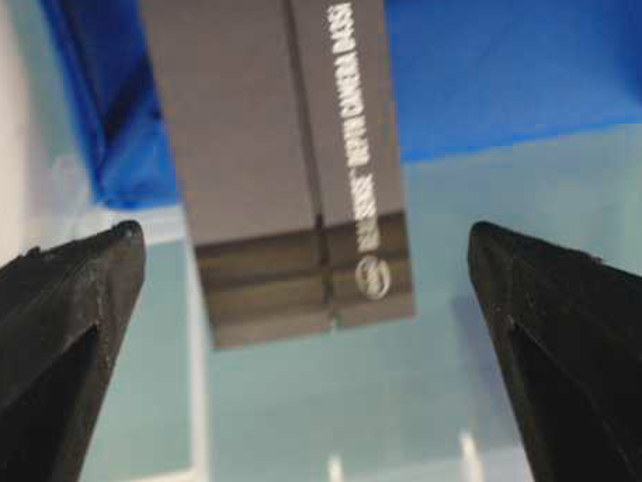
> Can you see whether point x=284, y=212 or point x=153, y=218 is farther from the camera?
Point x=153, y=218.
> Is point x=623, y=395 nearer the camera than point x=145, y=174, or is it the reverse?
Point x=623, y=395.
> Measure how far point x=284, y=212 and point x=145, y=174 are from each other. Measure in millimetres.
104 mm.
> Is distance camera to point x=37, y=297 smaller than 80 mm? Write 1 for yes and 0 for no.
0
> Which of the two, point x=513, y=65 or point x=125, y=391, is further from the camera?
Point x=125, y=391.
